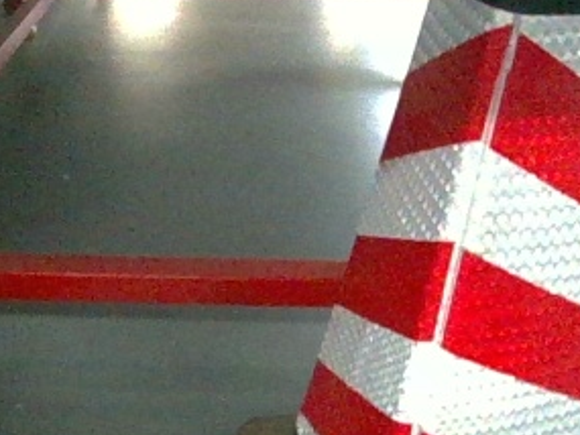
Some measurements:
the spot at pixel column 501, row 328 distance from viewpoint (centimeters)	51.9
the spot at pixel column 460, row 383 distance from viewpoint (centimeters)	52.8
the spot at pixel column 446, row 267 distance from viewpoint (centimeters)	50.0
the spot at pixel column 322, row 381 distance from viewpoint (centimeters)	67.2
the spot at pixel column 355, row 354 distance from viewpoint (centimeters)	61.2
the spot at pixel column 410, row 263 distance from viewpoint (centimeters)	53.4
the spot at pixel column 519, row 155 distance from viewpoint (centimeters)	47.8
